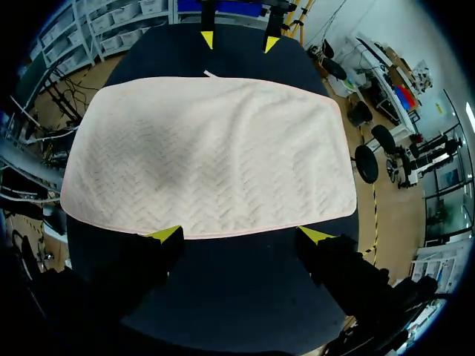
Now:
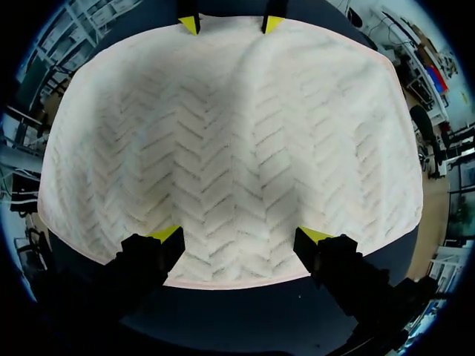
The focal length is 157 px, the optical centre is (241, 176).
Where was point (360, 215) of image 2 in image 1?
[296, 200]
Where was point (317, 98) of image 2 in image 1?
[272, 140]
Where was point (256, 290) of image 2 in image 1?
[242, 239]
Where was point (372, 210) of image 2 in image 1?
[305, 198]
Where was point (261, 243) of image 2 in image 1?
[244, 210]
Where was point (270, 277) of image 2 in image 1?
[249, 230]
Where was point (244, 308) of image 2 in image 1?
[237, 253]
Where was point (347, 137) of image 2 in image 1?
[287, 160]
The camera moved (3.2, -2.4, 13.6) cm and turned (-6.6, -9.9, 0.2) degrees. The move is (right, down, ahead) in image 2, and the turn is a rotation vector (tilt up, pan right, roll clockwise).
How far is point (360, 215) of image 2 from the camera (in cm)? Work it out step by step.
Match in image 1: (296, 200)
Lens distortion: too large to triangulate
Depth by eye ≈ 11.2 cm
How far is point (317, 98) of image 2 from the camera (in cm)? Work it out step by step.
Match in image 1: (272, 140)
Lens distortion: too large to triangulate
Depth by eye ≈ 12.5 cm
